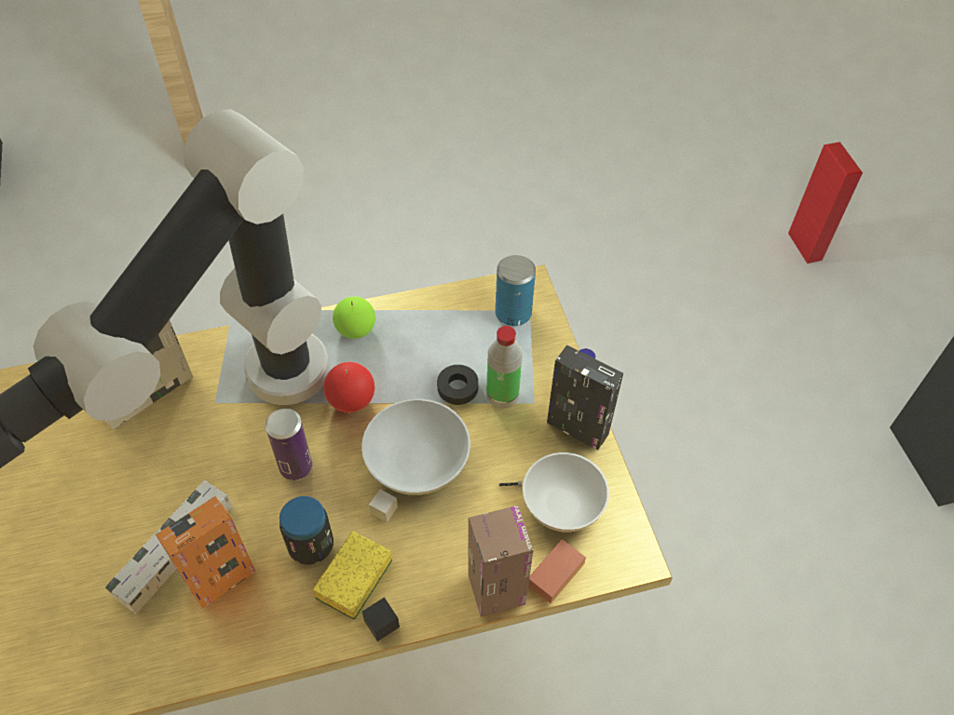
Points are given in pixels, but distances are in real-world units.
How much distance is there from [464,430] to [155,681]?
1.863ft

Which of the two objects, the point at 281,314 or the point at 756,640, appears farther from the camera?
the point at 756,640

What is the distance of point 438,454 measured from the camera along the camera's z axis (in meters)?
1.483

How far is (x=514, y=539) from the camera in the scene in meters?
1.198

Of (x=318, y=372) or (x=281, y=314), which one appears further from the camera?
(x=318, y=372)

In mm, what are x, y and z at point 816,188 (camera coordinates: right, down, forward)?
(892, -444, 2431)

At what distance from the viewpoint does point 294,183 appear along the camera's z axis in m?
1.224

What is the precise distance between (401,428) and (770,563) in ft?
3.263

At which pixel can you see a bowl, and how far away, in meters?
(415, 446), 1.492 meters

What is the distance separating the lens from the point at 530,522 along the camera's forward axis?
4.655 ft

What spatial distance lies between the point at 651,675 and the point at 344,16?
7.903 feet

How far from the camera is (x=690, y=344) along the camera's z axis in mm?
2388

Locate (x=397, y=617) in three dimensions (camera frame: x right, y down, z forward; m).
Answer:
(-0.111, 0.363, 1.290)

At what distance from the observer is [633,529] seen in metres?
1.414

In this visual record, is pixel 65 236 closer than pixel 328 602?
No

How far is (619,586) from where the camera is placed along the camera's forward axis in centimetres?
136.0

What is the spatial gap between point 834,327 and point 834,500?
1.703 ft

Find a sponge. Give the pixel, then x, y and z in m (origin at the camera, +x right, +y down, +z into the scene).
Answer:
(352, 574), at (-0.179, 0.313, 1.333)

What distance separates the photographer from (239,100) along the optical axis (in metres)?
2.945
